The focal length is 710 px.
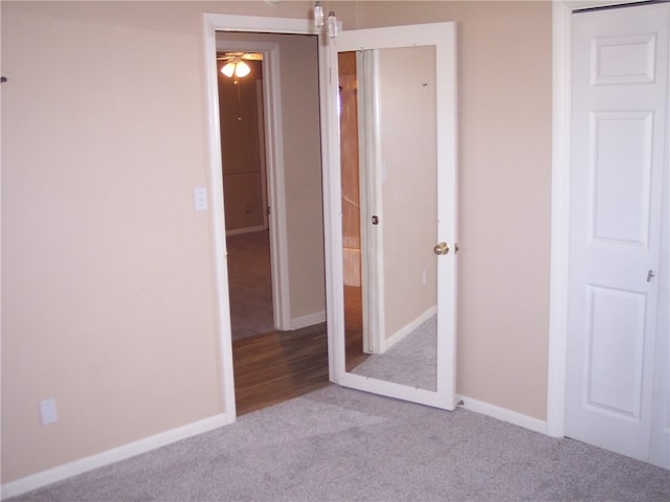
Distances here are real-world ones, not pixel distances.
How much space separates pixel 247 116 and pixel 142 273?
6.17m

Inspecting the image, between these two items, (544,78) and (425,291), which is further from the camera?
(425,291)

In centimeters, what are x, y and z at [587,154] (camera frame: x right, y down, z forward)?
(112, -43, 315)

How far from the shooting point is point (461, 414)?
3.68 m

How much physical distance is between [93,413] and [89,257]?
0.72 meters

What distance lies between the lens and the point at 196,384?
11.6 feet

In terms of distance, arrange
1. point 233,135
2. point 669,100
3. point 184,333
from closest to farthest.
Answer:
point 669,100 → point 184,333 → point 233,135

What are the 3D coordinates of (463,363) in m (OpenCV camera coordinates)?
(0.68, 0.59, 3.75)

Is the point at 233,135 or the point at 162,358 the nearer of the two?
the point at 162,358

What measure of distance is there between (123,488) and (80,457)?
0.95 feet

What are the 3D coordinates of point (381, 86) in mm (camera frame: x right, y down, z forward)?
(243, -861, 3703)

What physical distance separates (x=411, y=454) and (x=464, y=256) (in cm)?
103

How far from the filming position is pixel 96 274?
3.13 metres

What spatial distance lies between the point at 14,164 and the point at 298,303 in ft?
8.87

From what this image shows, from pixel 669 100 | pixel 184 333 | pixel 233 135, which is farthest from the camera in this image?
pixel 233 135

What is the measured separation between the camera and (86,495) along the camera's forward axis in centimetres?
301

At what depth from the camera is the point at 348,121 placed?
380 centimetres

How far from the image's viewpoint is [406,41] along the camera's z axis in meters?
3.52

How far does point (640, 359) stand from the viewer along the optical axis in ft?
10.3

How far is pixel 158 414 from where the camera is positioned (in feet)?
11.2

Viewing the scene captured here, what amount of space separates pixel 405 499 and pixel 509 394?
3.06ft

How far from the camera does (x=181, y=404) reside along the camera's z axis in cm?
350
